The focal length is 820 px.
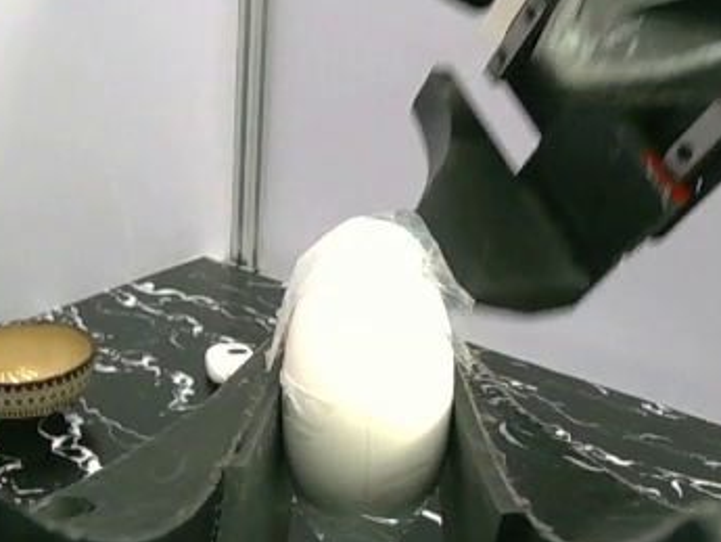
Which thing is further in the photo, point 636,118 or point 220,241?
point 220,241

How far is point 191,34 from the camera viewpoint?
92.9 centimetres

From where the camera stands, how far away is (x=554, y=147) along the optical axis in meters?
0.27

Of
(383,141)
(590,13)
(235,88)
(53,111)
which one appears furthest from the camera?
(235,88)

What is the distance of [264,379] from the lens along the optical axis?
12.3 centimetres

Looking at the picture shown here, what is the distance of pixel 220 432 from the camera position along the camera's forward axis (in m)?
0.10

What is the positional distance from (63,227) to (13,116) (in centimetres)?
13.2

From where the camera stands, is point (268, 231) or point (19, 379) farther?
point (268, 231)

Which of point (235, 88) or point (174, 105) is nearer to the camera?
point (174, 105)

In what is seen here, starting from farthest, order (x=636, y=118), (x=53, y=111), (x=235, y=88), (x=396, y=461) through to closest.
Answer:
(x=235, y=88)
(x=53, y=111)
(x=636, y=118)
(x=396, y=461)

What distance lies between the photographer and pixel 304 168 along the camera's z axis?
1011 mm

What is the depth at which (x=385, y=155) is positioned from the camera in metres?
0.94

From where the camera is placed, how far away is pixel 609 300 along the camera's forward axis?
0.85m

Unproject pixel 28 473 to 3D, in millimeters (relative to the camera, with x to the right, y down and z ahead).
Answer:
(-242, 148, 598)

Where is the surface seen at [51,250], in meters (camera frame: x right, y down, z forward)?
(-0.319, -0.022, 0.845)

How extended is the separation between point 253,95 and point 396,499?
94.0 cm

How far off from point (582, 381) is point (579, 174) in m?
0.58

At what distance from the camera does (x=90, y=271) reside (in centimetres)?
89.6

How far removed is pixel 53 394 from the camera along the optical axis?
0.62 meters

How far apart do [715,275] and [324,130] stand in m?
0.47

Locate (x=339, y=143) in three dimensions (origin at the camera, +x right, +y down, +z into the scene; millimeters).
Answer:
(-25, -152, 973)

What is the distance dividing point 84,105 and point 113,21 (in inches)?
3.58

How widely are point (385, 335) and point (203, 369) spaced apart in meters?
0.67
